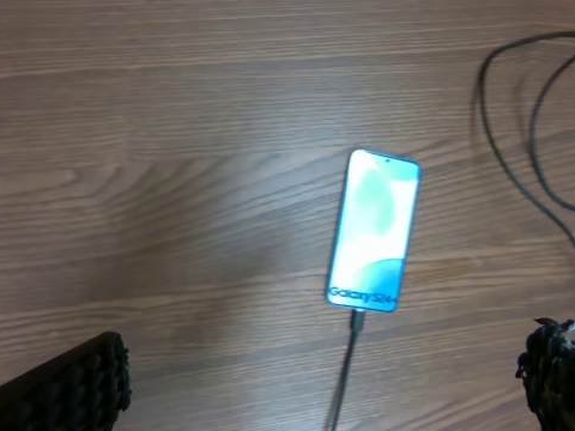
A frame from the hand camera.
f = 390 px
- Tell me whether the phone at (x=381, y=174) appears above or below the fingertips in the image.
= above
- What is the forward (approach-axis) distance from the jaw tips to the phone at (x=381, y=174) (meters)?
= 0.30
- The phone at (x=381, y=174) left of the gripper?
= no
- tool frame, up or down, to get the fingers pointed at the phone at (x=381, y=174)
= down
